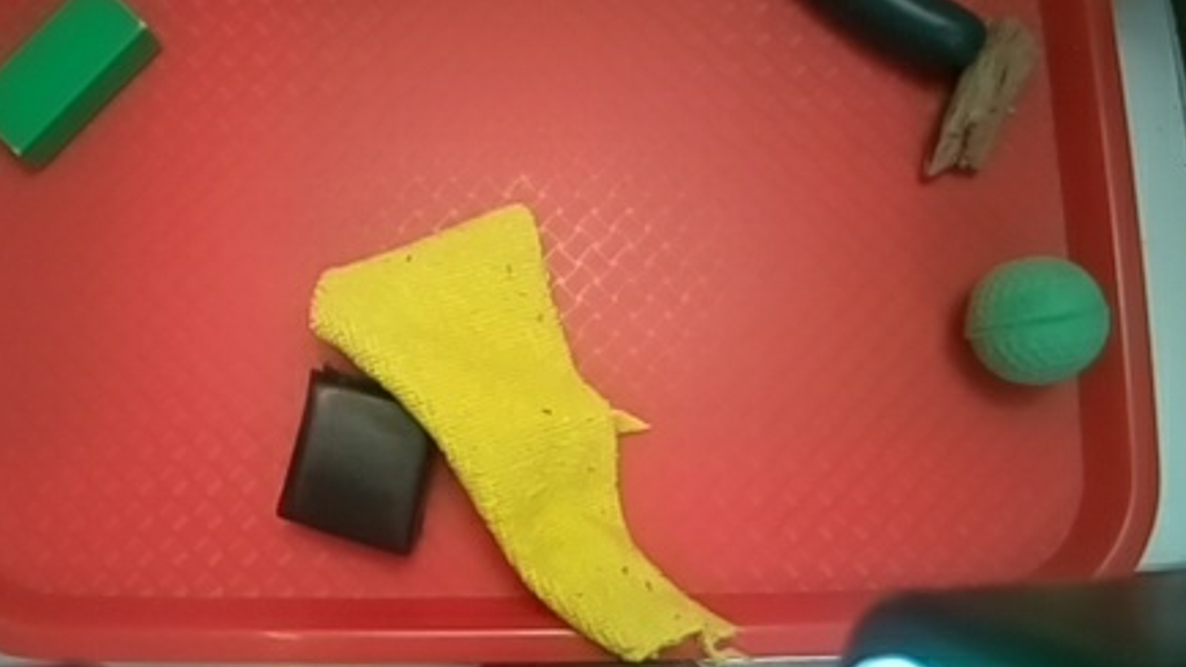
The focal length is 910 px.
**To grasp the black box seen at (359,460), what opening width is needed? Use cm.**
About 4.1 cm

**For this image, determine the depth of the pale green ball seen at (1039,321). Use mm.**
About 285 mm

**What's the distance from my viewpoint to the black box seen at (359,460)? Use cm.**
About 27.3 cm

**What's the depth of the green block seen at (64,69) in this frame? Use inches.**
About 11.6 in

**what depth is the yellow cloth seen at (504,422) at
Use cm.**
About 28.1 cm

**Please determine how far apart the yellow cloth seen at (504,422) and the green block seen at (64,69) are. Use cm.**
About 19.0 cm

